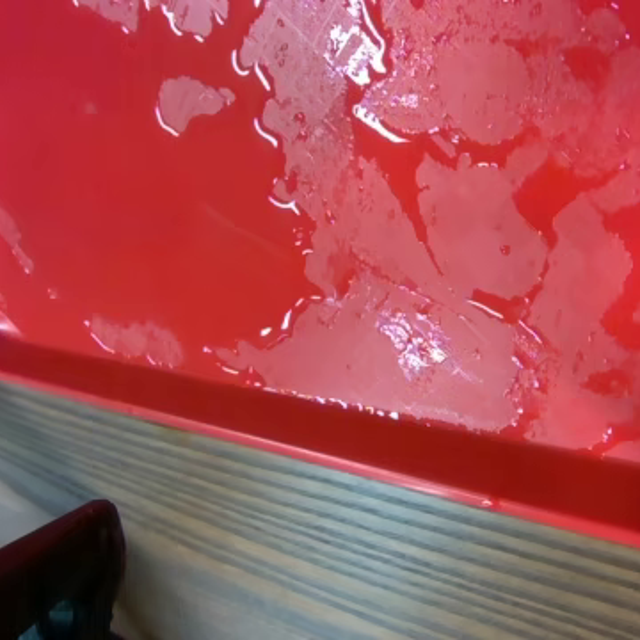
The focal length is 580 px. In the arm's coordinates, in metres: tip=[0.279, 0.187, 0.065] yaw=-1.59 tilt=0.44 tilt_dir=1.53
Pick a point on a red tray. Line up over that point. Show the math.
Red tray: at (521, 255)
Going straight down, the gripper lands at: (518, 347)
Error right in the image ≈ -0.001 m
Error up in the image ≈ 0.026 m
Image right, in the arm's axes = (cos(yaw), sin(yaw)) = (cos(-1.59), sin(-1.59)) = (-0.019, -1.000)
Image up, in the arm's axes = (-sin(yaw), cos(yaw)) = (1.000, -0.019)
Move = error right × image right + error up × image up = -0.001 × (-0.019, -1.000) + 0.026 × (1.000, -0.019) = (0.026, 0.001) m
Goal = tip + move = (0.279, 0.187) + (0.026, 0.001) = (0.305, 0.188) m
Distance to move = √(0.026² + 0.001²) = 0.026 m
Already lined up (within 0.02 m)? 0.026 ≥ 0.02, so no
